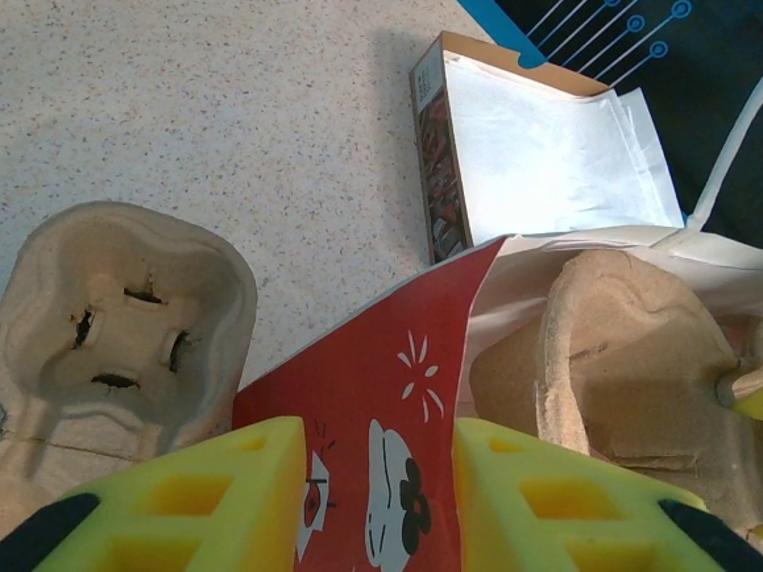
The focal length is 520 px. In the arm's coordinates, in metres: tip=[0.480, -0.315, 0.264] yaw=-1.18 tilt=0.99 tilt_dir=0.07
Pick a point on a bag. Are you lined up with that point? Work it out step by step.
Bag: pixel (389, 374)
Where the gripper would land if lowered vertically: (193, 477)
Offset right in the image ≈ 0.018 m
Offset up in the image ≈ 0.021 m
Image right, in the arm's axes = (cos(yaw), sin(yaw)) = (cos(-1.18), sin(-1.18)) = (0.381, -0.925)
Image up, in the arm's axes = (-sin(yaw), cos(yaw)) = (0.925, 0.381)
Move = offset right * image right + offset up * image up = 0.018 * (0.381, -0.925) + 0.021 * (0.925, 0.381) = (0.026, -0.009) m
Target = tip + move = (0.480, -0.315) + (0.026, -0.009) = (0.506, -0.324) m
Distance to move = sqrt(0.026^2 + (-0.009)^2) = 0.028 m
Lined up (within 0.02 m)? 0.028 >= 0.02, so no
